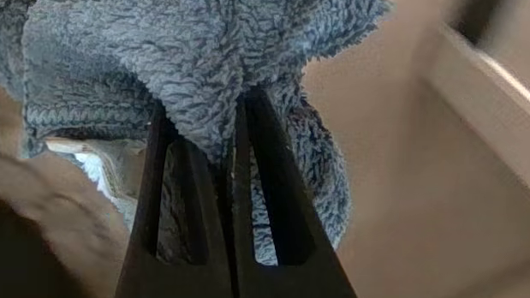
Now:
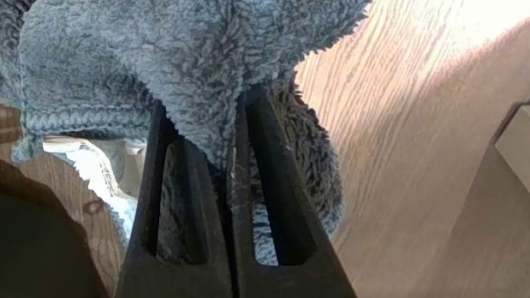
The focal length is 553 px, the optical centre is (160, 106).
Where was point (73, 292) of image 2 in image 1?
[37, 292]
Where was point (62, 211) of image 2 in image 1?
[9, 211]
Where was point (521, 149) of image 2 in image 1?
[449, 75]
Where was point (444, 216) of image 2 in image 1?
[386, 146]
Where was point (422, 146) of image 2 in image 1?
[355, 85]
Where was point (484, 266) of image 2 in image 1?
[429, 185]
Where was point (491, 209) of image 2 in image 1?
[427, 132]
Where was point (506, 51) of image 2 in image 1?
out of view
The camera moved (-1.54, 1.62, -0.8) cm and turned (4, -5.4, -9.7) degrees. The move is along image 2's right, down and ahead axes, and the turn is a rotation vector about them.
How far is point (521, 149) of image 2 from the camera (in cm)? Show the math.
In image 1: (449, 75)
Lens distortion: too large to triangulate
Depth ≈ 55.7 cm
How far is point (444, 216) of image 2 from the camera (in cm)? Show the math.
In image 1: (386, 146)
Lens distortion: too large to triangulate
Depth ≈ 67.1 cm
